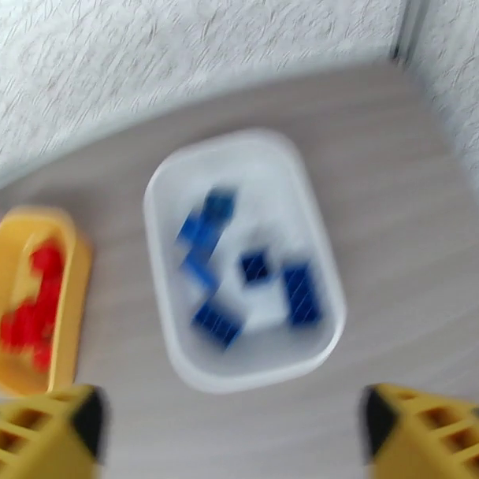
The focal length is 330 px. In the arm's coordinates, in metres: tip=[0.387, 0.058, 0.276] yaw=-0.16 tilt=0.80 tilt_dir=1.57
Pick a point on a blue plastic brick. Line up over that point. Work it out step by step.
Blue plastic brick: at (212, 320)
Going straight down, the gripper lands at: (279, 367)
Gap right in the image ≈ -0.071 m
Gap up in the image ≈ 0.048 m
Image right, in the arm's axes = (cos(yaw), sin(yaw)) = (cos(-0.16), sin(-0.16)) = (0.987, -0.159)
Image up, in the arm's axes = (-sin(yaw), cos(yaw)) = (0.159, 0.987)
Move = gap right × image right + gap up × image up = -0.071 × (0.987, -0.159) + 0.048 × (0.159, 0.987) = (-0.062, 0.059) m
Target = tip + move = (0.387, 0.058) + (-0.062, 0.059) = (0.325, 0.117) m
Distance to move = √((-0.062)² + 0.059²) = 0.086 m
Lined up to begin with (within 0.02 m)? 0.086 ≥ 0.02, so no
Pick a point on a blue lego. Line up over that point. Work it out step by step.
Blue lego: at (254, 263)
Going straight down, the gripper lands at: (279, 367)
Gap right in the image ≈ -0.023 m
Gap up in the image ≈ 0.101 m
Image right, in the arm's axes = (cos(yaw), sin(yaw)) = (cos(-0.16), sin(-0.16)) = (0.987, -0.159)
Image up, in the arm's axes = (-sin(yaw), cos(yaw)) = (0.159, 0.987)
Move = gap right × image right + gap up × image up = -0.023 × (0.987, -0.159) + 0.101 × (0.159, 0.987) = (-0.007, 0.103) m
Target = tip + move = (0.387, 0.058) + (-0.007, 0.103) = (0.380, 0.161) m
Distance to move = √((-0.007)² + 0.103²) = 0.103 m
Lined up to begin with (within 0.02 m)? 0.103 ≥ 0.02, so no
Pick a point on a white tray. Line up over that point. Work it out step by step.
White tray: at (256, 161)
Going straight down, the gripper lands at: (279, 367)
Gap right in the image ≈ -0.019 m
Gap up in the image ≈ 0.227 m
Image right, in the arm's axes = (cos(yaw), sin(yaw)) = (cos(-0.16), sin(-0.16)) = (0.987, -0.159)
Image up, in the arm's axes = (-sin(yaw), cos(yaw)) = (0.159, 0.987)
Move = gap right × image right + gap up × image up = -0.019 × (0.987, -0.159) + 0.227 × (0.159, 0.987) = (0.017, 0.227) m
Target = tip + move = (0.387, 0.058) + (0.017, 0.227) = (0.404, 0.285) m
Distance to move = √(0.017² + 0.227²) = 0.228 m
Lined up to begin with (within 0.02 m)? 0.228 ≥ 0.02, so no
